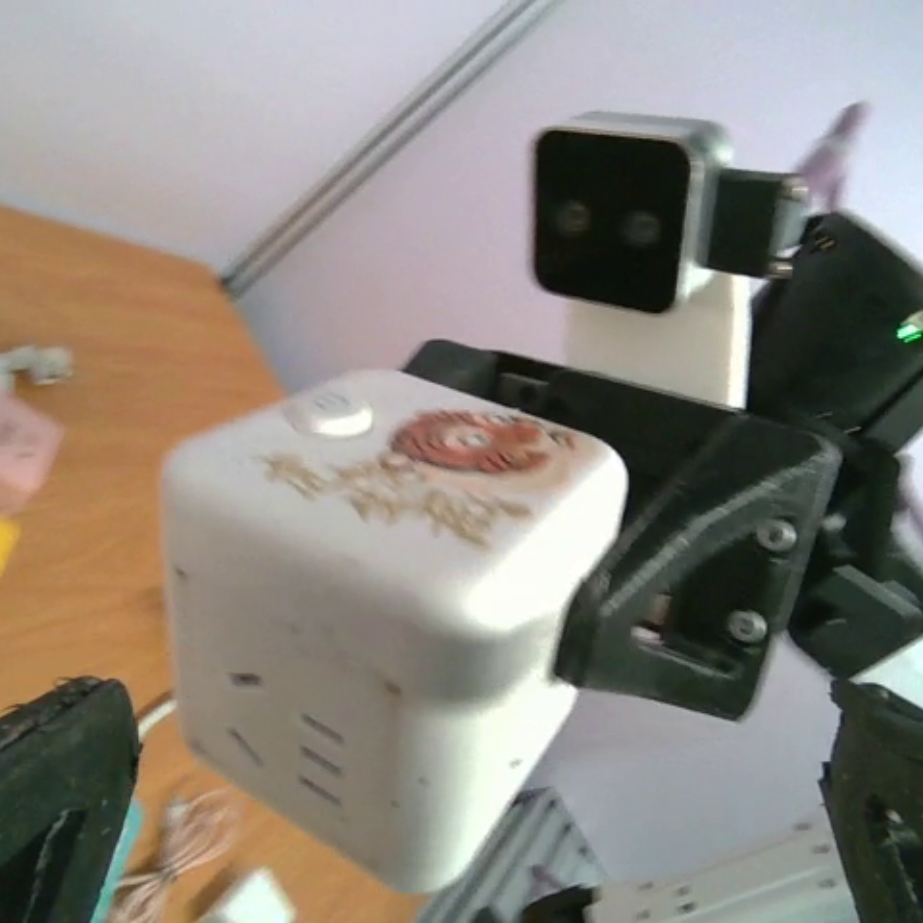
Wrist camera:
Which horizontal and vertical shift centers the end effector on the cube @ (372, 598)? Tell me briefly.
Just 0.5 inches to the left and 0.7 inches up.
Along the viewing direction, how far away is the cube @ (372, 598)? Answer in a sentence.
It's roughly 3.6 inches from the lens.
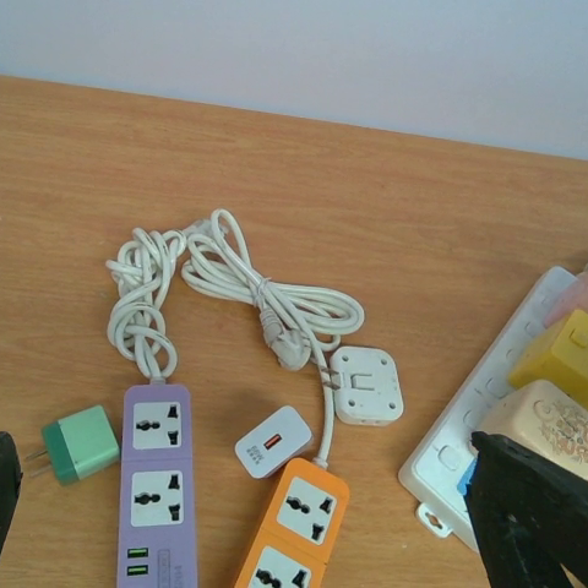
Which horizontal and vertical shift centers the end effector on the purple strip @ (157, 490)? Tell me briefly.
Just 2.2 inches to the left and 7.3 inches down.
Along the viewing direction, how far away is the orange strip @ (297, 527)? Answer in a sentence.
It's roughly 12.5 inches from the lens.
